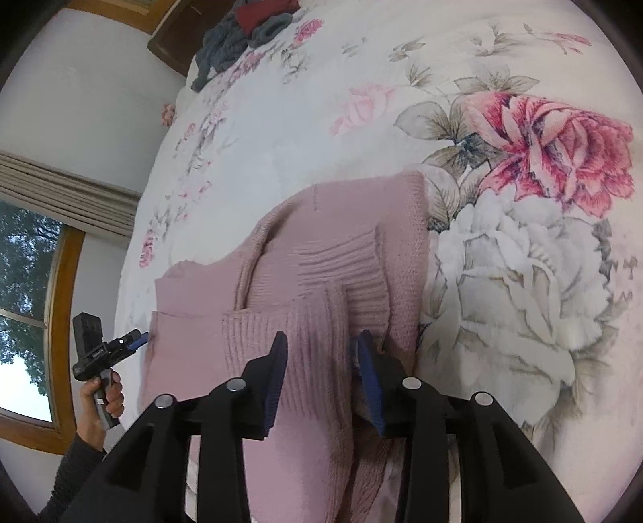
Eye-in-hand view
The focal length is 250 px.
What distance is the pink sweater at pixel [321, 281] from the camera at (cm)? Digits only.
16.1
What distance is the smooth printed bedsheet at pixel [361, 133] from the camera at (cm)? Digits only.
18.3
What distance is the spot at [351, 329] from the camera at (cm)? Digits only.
13.9
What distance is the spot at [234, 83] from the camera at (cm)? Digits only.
50.0
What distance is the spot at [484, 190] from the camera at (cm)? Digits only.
10.9
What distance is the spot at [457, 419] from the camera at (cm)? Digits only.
6.2
